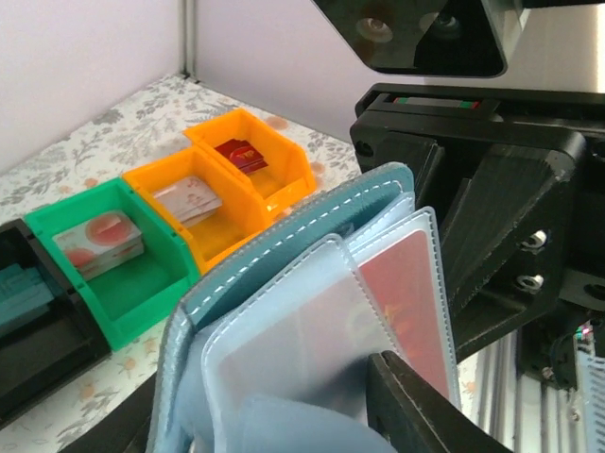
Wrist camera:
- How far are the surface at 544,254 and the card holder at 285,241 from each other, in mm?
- 87mm
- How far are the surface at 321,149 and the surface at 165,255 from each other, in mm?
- 383mm
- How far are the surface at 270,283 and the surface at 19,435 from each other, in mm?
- 434mm
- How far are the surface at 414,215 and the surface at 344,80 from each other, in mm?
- 756mm
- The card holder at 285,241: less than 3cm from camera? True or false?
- False
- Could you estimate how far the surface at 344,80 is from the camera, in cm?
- 78.9cm
